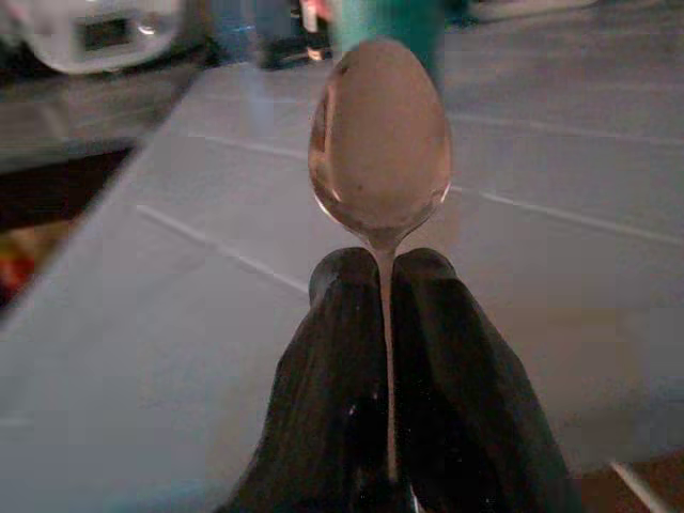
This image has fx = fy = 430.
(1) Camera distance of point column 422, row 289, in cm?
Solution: roughly 7.6 cm
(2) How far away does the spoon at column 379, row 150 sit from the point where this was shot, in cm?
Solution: roughly 11.7 cm
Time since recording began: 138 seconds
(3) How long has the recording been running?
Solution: 138 seconds
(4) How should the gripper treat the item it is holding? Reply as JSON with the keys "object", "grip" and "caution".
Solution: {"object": "spoon", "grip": "keep the thin handle pinched firmly between the two fingers", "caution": "avoid letting it twist or knocking the bowl against nearby things"}
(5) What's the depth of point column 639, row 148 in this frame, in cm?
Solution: roughly 26.0 cm
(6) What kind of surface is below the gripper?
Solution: It is a pale grey tiled surface with light lines between the tiles.
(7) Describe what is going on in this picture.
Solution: Two dark gripper fingers are holding a shiny metal spoon by its handle, with the bowl pointing away from the camera. Behind it is a tiled surface, with a blurry teal object and other items along the far edge. A white device with a dark panel is partly visible at the top left.
